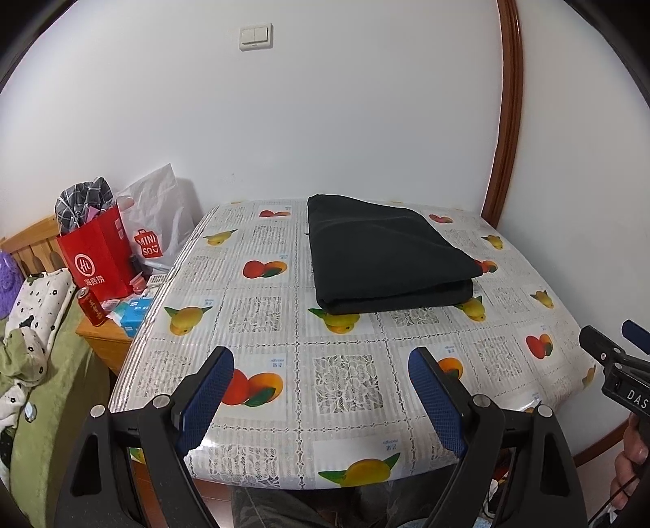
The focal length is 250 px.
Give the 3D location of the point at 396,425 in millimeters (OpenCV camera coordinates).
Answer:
(85, 161, 232)

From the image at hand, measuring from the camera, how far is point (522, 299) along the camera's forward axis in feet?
1.285

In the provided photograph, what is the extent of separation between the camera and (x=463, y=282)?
1.264 ft

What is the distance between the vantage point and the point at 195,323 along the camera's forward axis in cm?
34.3

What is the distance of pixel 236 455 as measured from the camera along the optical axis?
200 mm

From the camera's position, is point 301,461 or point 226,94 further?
point 226,94

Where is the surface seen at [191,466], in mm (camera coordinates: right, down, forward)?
(-135, 197, 181)

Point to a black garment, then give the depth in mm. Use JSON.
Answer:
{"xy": [385, 256], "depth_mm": 383}

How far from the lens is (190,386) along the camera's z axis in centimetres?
7.8

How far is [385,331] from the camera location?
0.339m

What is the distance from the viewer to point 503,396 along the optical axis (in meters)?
0.245

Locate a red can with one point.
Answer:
[92, 307]

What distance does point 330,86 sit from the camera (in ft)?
1.701

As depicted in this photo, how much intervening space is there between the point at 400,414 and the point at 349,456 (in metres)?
0.076

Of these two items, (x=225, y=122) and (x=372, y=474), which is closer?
(x=372, y=474)

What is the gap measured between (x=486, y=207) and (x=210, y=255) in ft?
2.900

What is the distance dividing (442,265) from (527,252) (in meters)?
0.514

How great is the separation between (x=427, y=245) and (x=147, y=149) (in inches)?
32.18

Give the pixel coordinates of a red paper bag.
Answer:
(98, 256)

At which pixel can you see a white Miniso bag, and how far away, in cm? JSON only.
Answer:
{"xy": [158, 219], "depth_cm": 58.2}

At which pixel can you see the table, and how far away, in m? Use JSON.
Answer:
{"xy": [345, 378], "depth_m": 0.282}

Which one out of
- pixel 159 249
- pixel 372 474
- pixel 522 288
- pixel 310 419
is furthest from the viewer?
pixel 159 249
